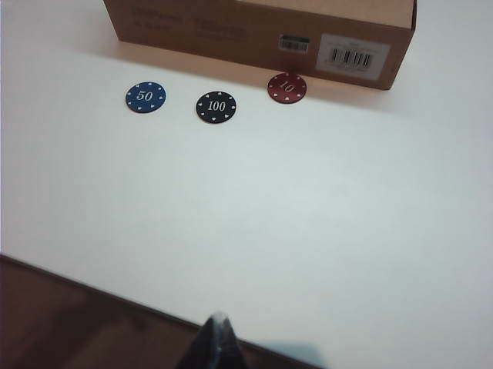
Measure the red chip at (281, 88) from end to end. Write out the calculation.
True size ≈ 3.8 cm
Edge pixels: (267, 88), (306, 88)
Size in the image = 306 - 267 = 39 px
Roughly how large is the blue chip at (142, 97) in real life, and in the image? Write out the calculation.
True size ≈ 3.9 cm
Edge pixels: (125, 97), (166, 97)
Size in the image = 166 - 125 = 41 px
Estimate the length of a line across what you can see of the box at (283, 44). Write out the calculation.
True size ≈ 25.9 cm
Edge pixels: (146, 44), (408, 44)
Size in the image = 408 - 146 = 262 px
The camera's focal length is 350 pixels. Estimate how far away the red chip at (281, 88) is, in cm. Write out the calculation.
Depth = focal length × true size / size in the image = 350 × 3.8 / 39 = 34.1 cm
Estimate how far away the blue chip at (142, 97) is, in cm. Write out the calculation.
Depth = focal length × true size / size in the image = 350 × 3.9 / 41 = 33.3 cm
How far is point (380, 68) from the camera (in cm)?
32.1
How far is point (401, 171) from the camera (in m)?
0.298
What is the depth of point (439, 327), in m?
0.238
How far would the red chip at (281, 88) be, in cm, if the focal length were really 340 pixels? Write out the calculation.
Depth = focal length × true size / size in the image = 340 × 3.8 / 39 = 33.1 cm
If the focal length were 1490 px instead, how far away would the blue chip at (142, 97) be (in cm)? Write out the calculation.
Depth = focal length × true size / size in the image = 1490 × 3.9 / 41 = 141.7 cm
